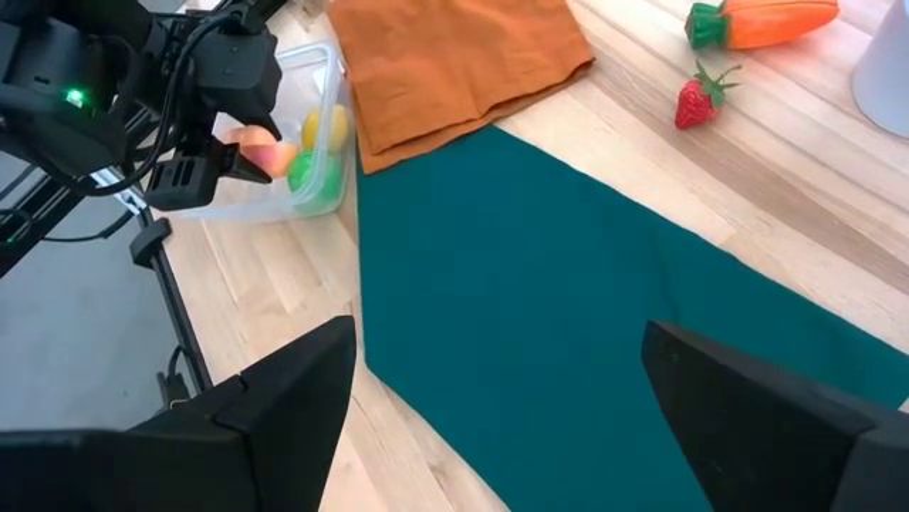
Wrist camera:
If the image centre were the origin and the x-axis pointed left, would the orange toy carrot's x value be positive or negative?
negative

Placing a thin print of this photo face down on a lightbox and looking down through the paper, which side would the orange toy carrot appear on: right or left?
left

